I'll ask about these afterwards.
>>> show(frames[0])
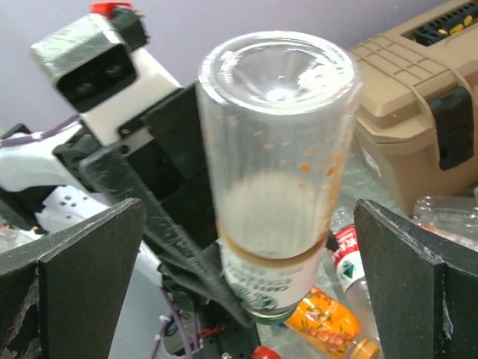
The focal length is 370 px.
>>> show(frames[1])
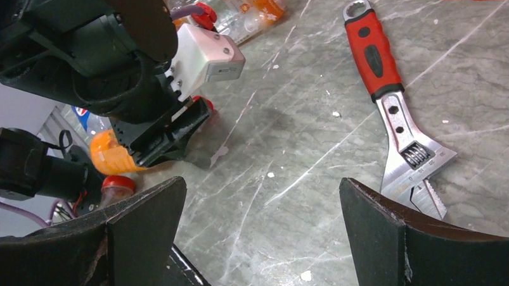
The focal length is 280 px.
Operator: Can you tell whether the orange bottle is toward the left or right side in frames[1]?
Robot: left
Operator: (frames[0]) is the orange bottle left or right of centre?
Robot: right
